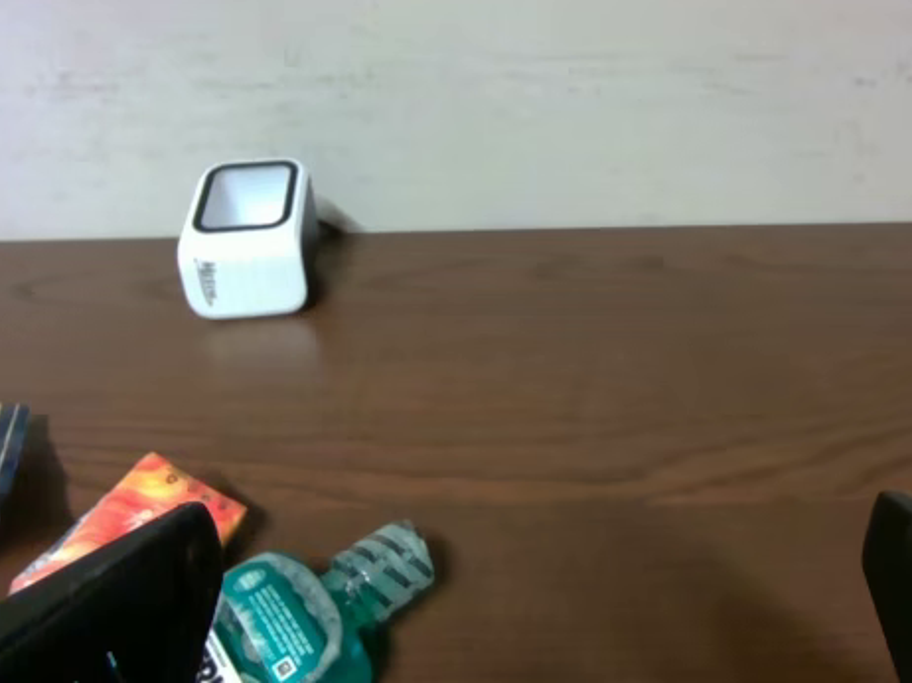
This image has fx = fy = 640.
Which side of the photo, top or bottom, should a crop start from so that the orange snack pack at (152, 488) disappears before the teal mouthwash bottle at (293, 614)?
a. top b. bottom
Answer: a
If the teal mouthwash bottle at (293, 614) slid into the orange snack pack at (152, 488), which way would the orange snack pack at (152, 488) get knocked from the camera's view, left or right?
a. left b. right
Answer: a
If the photo is cropped starting at the lower edge, would the orange snack pack at (152, 488) be removed before the teal mouthwash bottle at (293, 614)?
a. no b. yes
Answer: a
If the arm on the image's left takes whichever of the two is further left, which does it take, the teal mouthwash bottle at (293, 614) or the orange snack pack at (152, 488)?
a. the teal mouthwash bottle b. the orange snack pack
Answer: b
